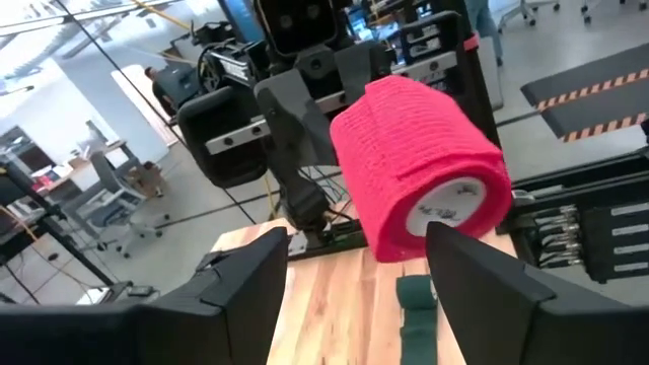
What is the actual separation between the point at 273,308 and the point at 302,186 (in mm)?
570

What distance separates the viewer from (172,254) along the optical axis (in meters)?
3.170

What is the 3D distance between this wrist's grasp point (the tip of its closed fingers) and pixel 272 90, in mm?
114

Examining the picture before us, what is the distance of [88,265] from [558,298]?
11.548 ft

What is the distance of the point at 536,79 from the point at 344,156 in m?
3.499

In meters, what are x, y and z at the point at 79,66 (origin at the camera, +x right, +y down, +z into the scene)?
(-3.166, -1.527, 4.152)

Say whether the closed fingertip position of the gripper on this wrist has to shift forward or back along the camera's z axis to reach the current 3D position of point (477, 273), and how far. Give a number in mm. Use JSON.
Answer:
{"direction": "back", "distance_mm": 33}

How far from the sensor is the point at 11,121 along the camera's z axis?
11.921 feet

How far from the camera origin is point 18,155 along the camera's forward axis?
11.936 feet

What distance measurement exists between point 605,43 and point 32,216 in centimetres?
478.8

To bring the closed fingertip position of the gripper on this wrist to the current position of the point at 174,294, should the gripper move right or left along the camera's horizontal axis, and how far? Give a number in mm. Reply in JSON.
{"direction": "left", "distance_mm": 39}

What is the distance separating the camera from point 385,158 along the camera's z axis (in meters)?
0.102

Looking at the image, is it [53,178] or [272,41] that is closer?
[272,41]

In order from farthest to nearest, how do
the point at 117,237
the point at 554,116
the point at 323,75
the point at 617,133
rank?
the point at 117,237 > the point at 554,116 > the point at 617,133 > the point at 323,75

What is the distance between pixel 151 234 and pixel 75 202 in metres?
0.853

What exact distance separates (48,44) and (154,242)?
2.745 meters

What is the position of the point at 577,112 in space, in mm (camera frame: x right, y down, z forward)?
(1789, -527, 2321)

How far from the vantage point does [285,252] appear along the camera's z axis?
0.103 metres

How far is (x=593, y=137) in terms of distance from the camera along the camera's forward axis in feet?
6.718

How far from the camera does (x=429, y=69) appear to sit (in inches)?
8.25

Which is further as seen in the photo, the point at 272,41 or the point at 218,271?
the point at 272,41

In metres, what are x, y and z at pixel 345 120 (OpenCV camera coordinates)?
(0.007, -0.025, 0.123)

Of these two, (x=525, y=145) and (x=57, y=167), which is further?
(x=57, y=167)

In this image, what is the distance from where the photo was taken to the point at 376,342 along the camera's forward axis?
49.0 cm

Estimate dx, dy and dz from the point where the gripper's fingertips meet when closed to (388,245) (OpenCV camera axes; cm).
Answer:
(1.0, 0.1, 0.0)

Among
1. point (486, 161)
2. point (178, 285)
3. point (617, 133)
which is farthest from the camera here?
point (178, 285)

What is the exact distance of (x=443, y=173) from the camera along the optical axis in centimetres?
9.3
